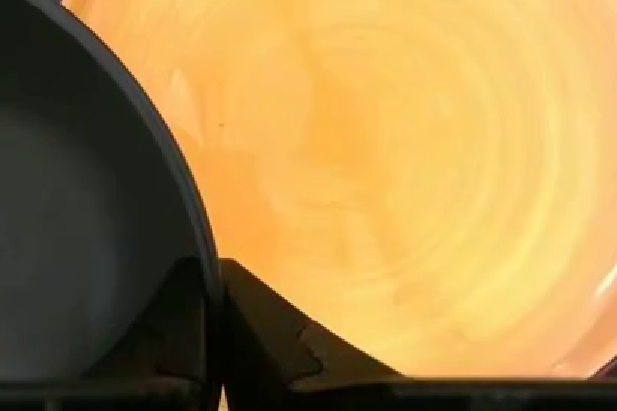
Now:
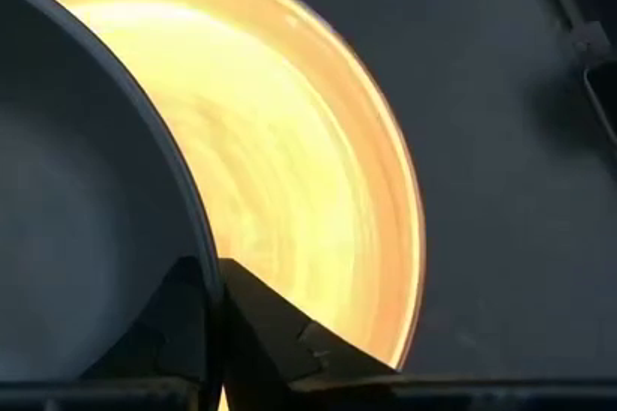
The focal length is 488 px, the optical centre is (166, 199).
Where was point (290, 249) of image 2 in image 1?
[557, 137]
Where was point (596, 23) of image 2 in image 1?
out of view
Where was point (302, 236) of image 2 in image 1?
[574, 121]
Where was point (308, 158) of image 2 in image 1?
[591, 30]
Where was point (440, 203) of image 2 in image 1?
out of view
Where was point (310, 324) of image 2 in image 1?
on the gripper
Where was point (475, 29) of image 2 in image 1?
out of view
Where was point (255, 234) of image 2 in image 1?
[514, 121]
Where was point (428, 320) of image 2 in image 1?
out of view
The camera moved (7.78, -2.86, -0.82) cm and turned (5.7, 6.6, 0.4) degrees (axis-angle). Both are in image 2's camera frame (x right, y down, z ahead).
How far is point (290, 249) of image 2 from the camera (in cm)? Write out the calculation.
Match in image 1: (557, 137)
Lens distortion: too large to triangulate
Estimated depth ≈ 21.9 cm
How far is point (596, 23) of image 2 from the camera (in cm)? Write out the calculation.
Match in image 1: out of view, so can't triangulate
Estimated depth ≈ 22.9 cm
